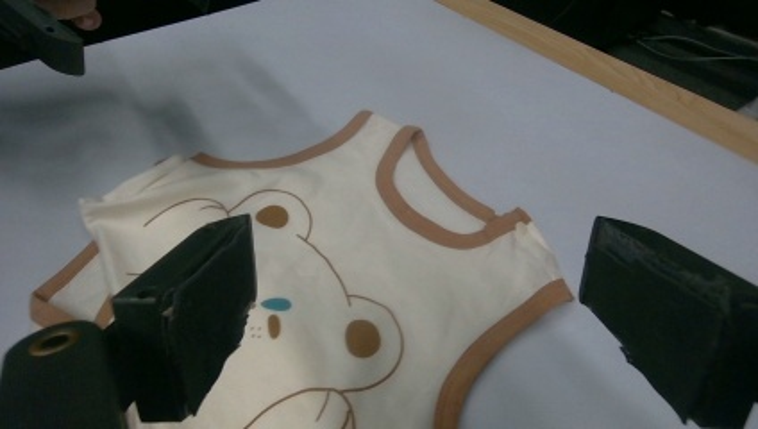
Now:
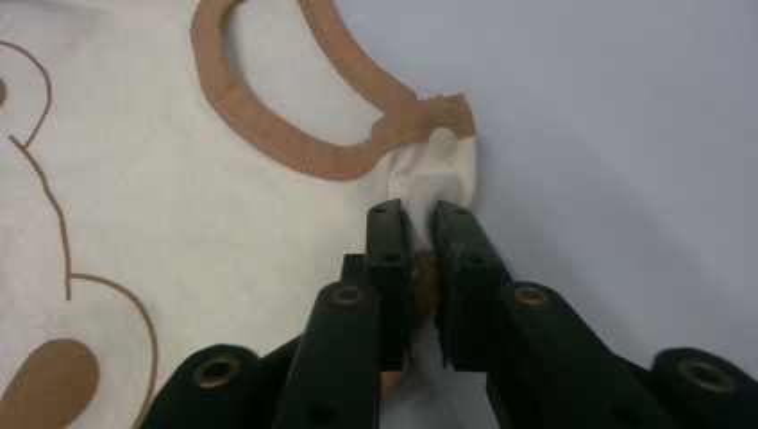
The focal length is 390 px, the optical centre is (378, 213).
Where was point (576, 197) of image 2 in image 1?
[578, 253]
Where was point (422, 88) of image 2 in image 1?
[495, 208]
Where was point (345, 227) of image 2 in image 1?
[475, 271]
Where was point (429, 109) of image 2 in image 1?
[504, 216]
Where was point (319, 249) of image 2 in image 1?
[462, 280]
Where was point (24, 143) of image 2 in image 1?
[305, 238]
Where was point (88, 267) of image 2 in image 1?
[355, 292]
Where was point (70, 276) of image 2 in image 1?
[348, 296]
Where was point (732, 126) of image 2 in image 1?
[646, 218]
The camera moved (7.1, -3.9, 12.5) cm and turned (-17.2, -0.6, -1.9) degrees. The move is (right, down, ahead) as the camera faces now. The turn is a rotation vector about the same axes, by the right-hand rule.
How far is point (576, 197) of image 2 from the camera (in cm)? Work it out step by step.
Same point in image 1: (578, 253)
Lens distortion: small
Corrected for the turn = (578, 253) rotated by (17.2, 0.6, 1.9) degrees = (586, 142)
Parallax in y = 142 - 197 = -55 px
Pixels from centre = 142 - 213 = -71 px
Depth = (focal length * move down - pixels from centre * move ahead) / parallax = (390 * (-3.9) - (-71) * 12.5) / (-55) = (-1521 - (-887.5)) / (-55) = -633.5 / (-55) = 11.5 cm
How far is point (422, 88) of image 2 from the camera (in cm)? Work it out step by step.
Same point in image 1: (495, 208)
Lens distortion: small
Corrected for the turn = (495, 208) rotated by (17.2, 0.6, 1.9) degrees = (508, 91)
Parallax in x = 508 - 422 = 86 px
Pixels from centre = 508 - 378 = 130 px
Depth = (focal length * move right - pixels from centre * move ahead) / parallax = (390 * 7.1 - 130 * 12.5) / 86 = (2769 - 1625) / 86 = 1144 / 86 = 13.3 cm
